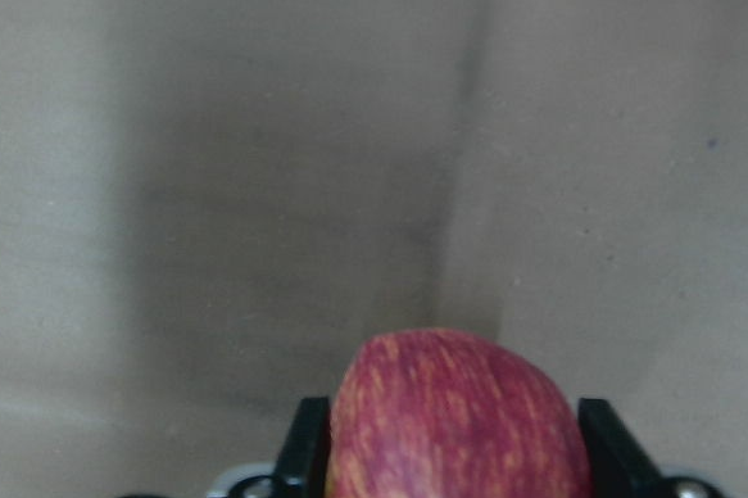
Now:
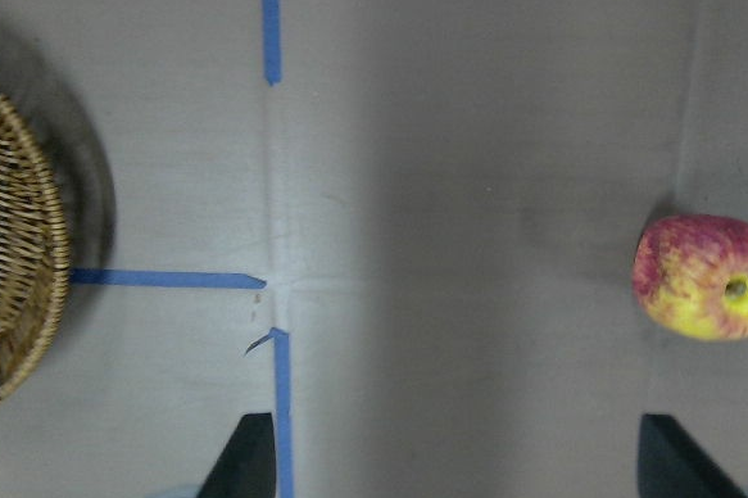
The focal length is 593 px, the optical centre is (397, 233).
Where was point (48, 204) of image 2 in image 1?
out of view
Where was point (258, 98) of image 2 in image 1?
out of view
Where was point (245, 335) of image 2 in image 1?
out of view
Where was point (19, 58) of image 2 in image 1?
out of view
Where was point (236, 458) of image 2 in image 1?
on the gripper
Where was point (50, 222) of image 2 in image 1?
out of view
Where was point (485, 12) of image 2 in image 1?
out of view
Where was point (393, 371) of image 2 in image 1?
out of view
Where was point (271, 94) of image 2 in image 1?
out of view
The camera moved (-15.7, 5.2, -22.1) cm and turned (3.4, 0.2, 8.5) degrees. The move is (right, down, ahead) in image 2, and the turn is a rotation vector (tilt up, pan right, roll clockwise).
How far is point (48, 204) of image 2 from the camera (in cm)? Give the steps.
Same point in image 1: out of view, so can't triangulate
Depth by eye ≈ 32.0 cm
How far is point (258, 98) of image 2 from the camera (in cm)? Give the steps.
Same point in image 1: out of view, so can't triangulate
Depth by eye ≈ 36.3 cm
